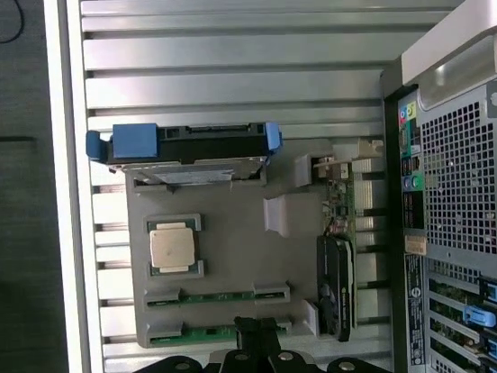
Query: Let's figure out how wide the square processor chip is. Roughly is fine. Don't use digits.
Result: Four centimetres.
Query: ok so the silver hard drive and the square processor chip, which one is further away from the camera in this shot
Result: The square processor chip.
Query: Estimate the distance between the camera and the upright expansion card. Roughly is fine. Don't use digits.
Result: Thirty-one centimetres.
